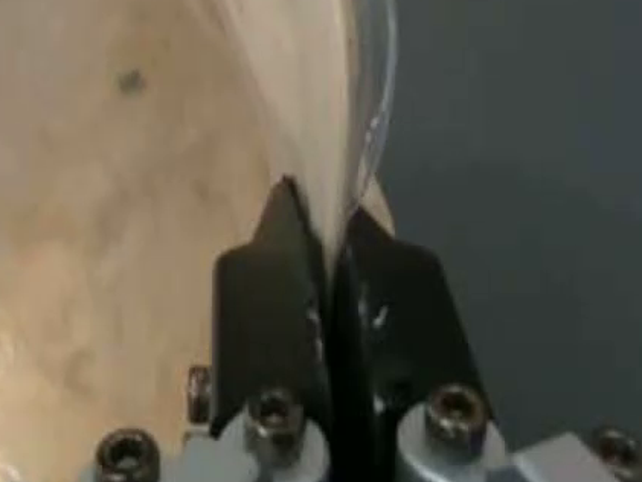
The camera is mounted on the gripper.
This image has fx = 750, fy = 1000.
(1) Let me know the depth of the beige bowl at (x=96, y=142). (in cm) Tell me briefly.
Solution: 18.5 centimetres.
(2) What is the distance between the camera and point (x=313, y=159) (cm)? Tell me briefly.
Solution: Around 13.6 centimetres.
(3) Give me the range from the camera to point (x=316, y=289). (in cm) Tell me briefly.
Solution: About 11.8 centimetres from the camera.
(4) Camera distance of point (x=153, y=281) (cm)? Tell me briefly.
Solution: Roughly 18.5 centimetres.
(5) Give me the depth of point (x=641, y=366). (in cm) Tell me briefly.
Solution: The camera is 15.7 centimetres from point (x=641, y=366).
